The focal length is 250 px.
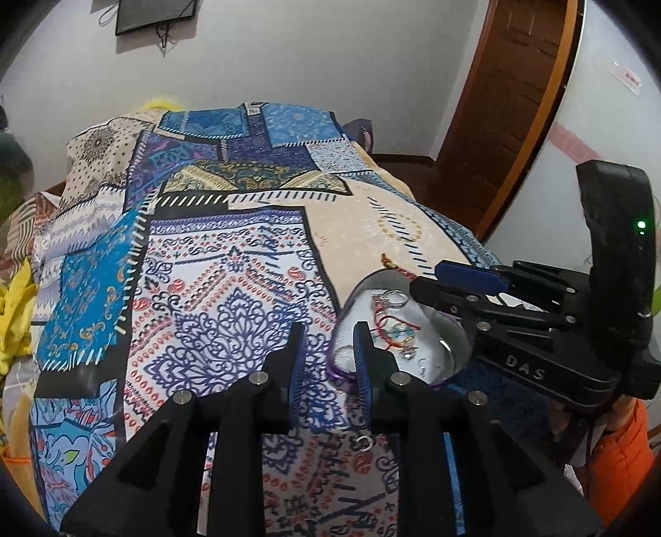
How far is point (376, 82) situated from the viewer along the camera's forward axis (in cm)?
129.5

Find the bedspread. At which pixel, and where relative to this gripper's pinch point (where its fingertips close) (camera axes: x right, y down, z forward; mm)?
[231,256], offset (-89, -43, 85)

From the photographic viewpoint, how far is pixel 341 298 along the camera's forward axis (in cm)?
21.7

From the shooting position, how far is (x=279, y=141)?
57.7 cm

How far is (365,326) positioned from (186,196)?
23.8 cm

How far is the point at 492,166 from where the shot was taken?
1447mm

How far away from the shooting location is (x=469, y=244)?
295 millimetres

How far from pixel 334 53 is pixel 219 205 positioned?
1391 millimetres

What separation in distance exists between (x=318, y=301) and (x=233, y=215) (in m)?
0.13

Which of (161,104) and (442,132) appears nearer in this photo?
(161,104)

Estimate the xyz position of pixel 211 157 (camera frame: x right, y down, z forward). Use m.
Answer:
(-0.266, -0.242, 0.483)

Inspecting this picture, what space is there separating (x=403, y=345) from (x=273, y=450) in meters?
0.11

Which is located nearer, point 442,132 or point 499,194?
point 499,194

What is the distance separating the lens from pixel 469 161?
1629 millimetres

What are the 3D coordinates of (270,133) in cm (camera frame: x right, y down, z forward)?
(-15.7, -34.5, 58.3)

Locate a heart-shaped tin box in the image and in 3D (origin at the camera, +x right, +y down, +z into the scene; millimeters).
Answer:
[450, 331], at (87, 47, 166)

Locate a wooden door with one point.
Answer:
[517,83]

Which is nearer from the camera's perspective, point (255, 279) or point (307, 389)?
point (307, 389)

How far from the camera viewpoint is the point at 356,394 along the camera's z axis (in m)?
0.16

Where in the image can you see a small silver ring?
(362,443)

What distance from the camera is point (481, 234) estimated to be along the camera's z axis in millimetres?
1108
